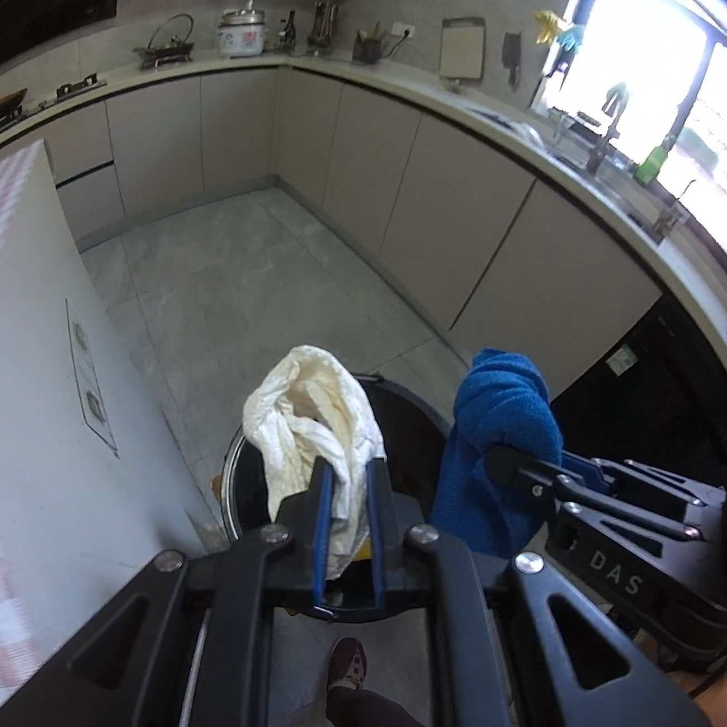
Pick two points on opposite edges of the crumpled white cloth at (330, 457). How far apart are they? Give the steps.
Physical span ~ 4.9 cm
Edge pixels: (265, 478), (382, 441)
Span in the image = sqrt((382 - 265)**2 + (478 - 441)**2) = 123 px
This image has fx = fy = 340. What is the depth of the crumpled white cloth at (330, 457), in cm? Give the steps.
Depth = focal length * physical span / span in the image = 340 * 4.9 / 123 = 13.5 cm
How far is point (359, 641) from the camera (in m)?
0.737
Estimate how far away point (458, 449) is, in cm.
17.2
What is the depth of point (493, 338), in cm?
109.0
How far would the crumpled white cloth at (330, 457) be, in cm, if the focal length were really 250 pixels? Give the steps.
Depth = focal length * physical span / span in the image = 250 * 4.9 / 123 = 10.0 cm
